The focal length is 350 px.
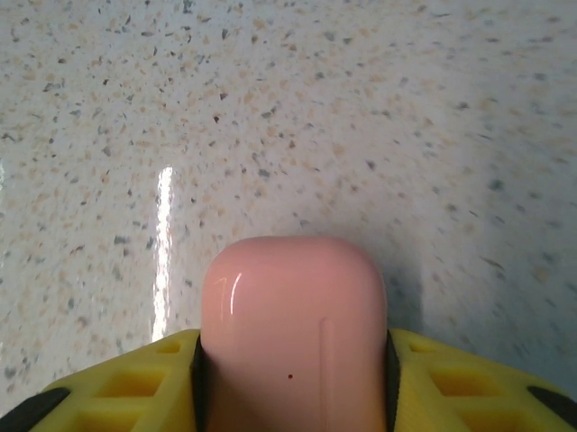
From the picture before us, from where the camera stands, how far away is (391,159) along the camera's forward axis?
0.374 feet

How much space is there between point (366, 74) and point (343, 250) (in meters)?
0.068

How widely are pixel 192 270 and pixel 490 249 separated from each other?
0.095 m

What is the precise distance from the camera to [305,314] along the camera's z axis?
0.249 ft

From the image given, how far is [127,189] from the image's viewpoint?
0.394 ft

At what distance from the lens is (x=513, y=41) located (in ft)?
0.375

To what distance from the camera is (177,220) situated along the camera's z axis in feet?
0.386

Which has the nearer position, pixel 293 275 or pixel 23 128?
pixel 293 275

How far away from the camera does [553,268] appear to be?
107 mm

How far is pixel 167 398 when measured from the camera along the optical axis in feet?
0.201

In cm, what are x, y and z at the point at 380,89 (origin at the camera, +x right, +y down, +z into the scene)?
(3.0, -4.3, 11.6)

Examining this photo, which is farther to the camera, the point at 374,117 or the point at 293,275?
the point at 374,117

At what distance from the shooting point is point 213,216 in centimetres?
11.7

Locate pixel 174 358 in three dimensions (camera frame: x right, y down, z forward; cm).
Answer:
(-2.4, 2.9, 7.4)

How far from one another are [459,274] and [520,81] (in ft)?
0.215

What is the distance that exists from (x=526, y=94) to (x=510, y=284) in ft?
0.201

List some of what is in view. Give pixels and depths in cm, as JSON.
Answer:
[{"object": "pink case", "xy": [294, 305], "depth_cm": 7.6}]
